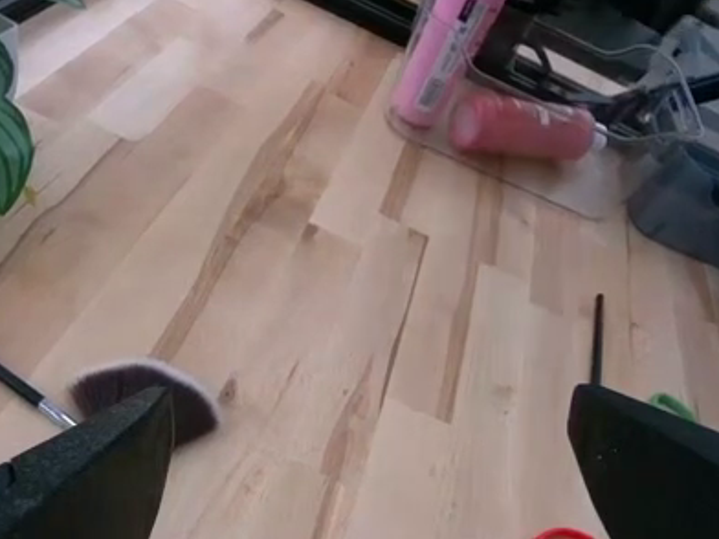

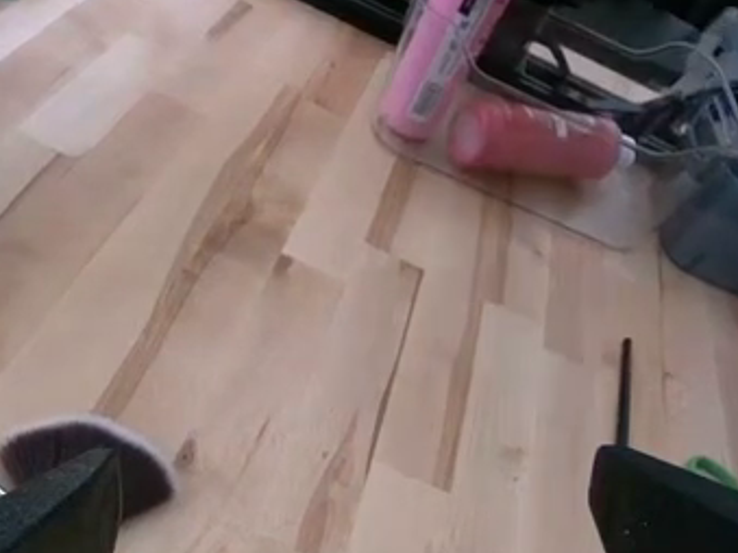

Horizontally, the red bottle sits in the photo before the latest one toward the right.
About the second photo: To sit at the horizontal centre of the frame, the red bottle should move left.
